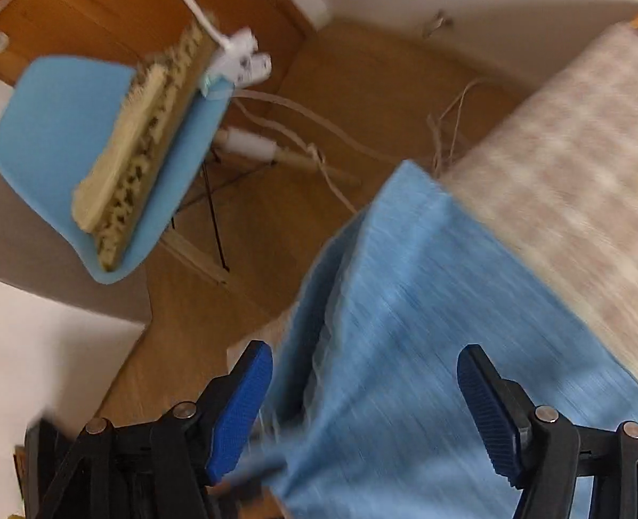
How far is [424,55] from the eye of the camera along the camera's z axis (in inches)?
29.27

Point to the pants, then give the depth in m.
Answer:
[412,369], 0.191 m

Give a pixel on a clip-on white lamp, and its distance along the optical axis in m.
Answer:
[241,49], 0.371 m

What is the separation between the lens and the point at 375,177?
717mm

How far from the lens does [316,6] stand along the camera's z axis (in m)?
1.034

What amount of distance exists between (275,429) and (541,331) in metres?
0.200

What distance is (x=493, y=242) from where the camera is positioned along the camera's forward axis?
0.182 metres

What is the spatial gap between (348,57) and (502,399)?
1107 mm

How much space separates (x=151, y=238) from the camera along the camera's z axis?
39.6 centimetres

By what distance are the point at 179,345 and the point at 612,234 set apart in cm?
115.3

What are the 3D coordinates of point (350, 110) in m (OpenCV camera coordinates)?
(0.080, -0.411, 0.841)

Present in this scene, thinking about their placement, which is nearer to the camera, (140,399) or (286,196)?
(286,196)

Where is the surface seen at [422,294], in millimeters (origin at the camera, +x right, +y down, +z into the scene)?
(66, 22, 201)

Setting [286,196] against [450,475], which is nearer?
[450,475]

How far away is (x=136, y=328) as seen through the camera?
3.672ft

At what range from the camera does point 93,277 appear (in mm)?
440

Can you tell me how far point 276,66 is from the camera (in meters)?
1.099

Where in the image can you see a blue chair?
[55,124]

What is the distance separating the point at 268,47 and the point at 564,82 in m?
1.140

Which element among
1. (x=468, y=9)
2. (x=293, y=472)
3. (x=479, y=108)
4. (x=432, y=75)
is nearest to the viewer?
(x=293, y=472)
